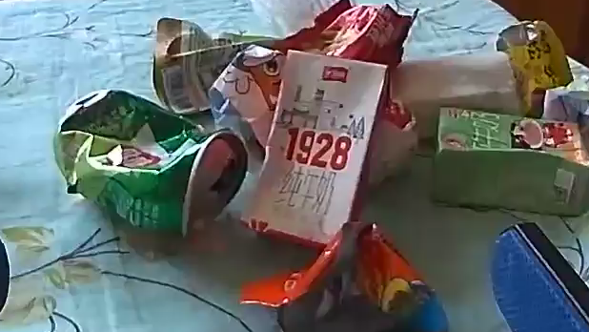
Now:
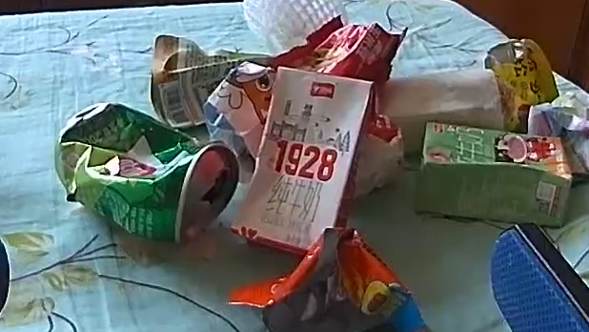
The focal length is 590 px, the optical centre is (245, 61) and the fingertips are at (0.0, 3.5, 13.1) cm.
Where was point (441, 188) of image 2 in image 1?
[457, 176]
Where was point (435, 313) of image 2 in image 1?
[455, 310]
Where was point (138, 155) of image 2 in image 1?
[142, 145]
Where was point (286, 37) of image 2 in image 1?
[292, 19]
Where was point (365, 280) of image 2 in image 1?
[385, 277]
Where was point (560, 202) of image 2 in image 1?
[579, 190]
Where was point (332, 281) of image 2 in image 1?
[348, 277]
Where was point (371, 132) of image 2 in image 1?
[385, 118]
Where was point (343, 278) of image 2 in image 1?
[362, 275]
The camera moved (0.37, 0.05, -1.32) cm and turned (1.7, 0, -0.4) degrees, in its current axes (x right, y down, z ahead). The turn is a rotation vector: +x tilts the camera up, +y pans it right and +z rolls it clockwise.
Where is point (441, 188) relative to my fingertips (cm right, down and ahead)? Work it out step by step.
In image 1: (457, 176)
Lens distortion: too large to triangulate
Depth ≈ 28.6 cm
Right of the camera ≈ 10.0 cm
Down from the camera ≈ 6.5 cm
Offset = (right, down, depth) − fingertips = (10.0, 6.5, 28.6) − (0.0, 3.5, 13.1) = (10.0, 3.0, 15.5) cm
Would the fingertips close on that exact spot? no
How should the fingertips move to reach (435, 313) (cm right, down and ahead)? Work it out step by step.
In image 1: (455, 310)
Lens distortion: too large to triangulate
Depth ≈ 22.8 cm
Right of the camera ≈ 8.1 cm
Down from the camera ≈ 10.8 cm
Offset = (right, down, depth) − fingertips = (8.1, 10.8, 22.8) − (0.0, 3.5, 13.1) = (8.1, 7.3, 9.7) cm
Would the fingertips close on that exact spot? no
